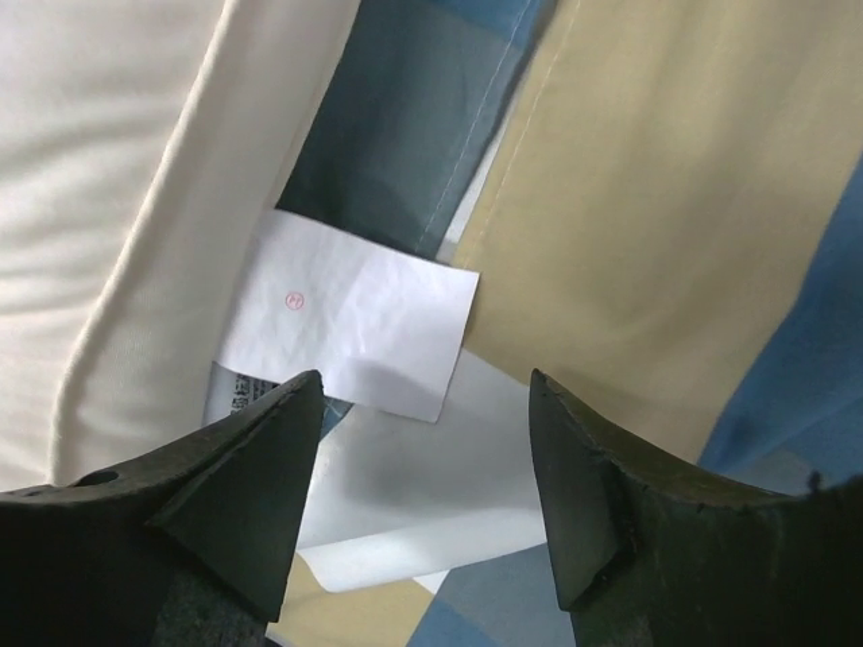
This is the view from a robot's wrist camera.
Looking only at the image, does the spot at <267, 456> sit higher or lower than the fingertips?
Lower
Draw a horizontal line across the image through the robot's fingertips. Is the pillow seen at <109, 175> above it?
Yes
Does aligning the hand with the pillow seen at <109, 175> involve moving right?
No
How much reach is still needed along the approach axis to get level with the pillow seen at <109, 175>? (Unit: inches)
Around 1.2 in
